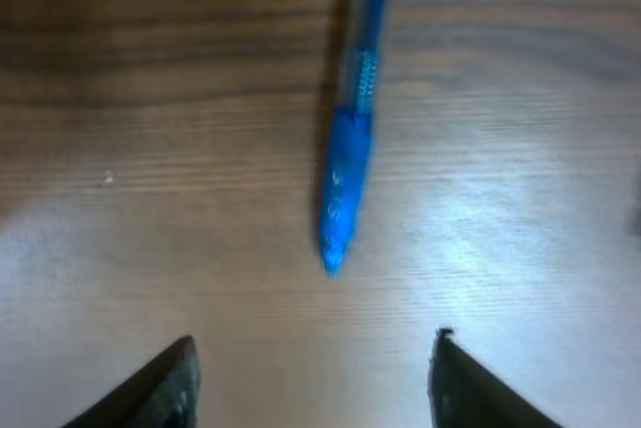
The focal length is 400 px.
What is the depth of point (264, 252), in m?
0.139
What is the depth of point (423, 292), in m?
0.149
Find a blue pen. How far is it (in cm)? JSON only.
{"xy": [353, 117], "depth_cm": 10.7}
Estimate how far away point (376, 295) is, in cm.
14.9
